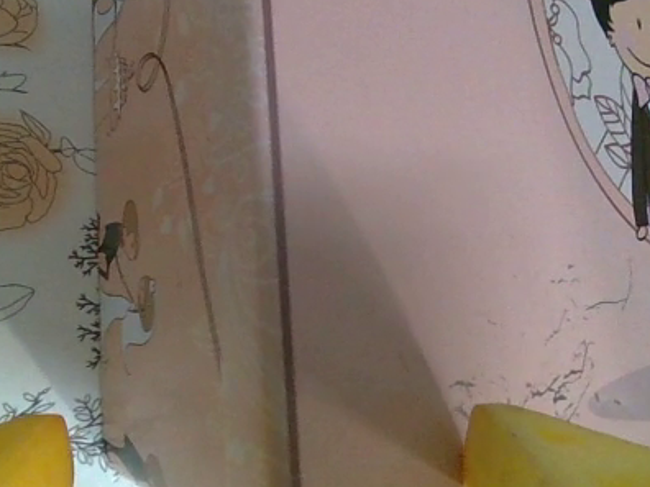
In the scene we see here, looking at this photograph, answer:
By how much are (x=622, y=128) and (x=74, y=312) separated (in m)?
0.129

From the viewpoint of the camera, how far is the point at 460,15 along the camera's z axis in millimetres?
115

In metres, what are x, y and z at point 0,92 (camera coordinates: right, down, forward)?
(-0.077, -0.036, 0.143)

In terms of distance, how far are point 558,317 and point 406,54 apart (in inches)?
2.16

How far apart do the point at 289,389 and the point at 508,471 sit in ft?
0.095

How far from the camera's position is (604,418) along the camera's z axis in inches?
4.92

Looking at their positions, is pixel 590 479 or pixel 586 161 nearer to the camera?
pixel 590 479

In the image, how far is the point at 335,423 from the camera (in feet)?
0.298

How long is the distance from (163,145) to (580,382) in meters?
0.088

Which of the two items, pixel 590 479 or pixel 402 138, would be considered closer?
pixel 590 479

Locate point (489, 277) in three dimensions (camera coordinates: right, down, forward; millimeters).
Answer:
(28, 6, 112)

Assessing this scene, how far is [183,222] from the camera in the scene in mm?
111

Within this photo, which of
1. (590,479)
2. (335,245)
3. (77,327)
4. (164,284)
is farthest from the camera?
(77,327)

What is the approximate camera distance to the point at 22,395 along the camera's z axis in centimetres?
13.9

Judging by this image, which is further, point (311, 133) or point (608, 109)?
point (608, 109)

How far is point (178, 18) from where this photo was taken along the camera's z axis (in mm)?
112

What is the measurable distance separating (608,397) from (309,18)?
0.089m

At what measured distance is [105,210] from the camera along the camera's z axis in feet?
0.485

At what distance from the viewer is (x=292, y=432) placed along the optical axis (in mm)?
88

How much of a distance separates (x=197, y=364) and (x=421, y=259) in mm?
40

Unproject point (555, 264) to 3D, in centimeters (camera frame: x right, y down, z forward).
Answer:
(4.2, 0.4, 12.2)

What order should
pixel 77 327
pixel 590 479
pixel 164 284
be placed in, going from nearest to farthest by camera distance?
pixel 590 479
pixel 164 284
pixel 77 327

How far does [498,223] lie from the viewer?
11.5 centimetres
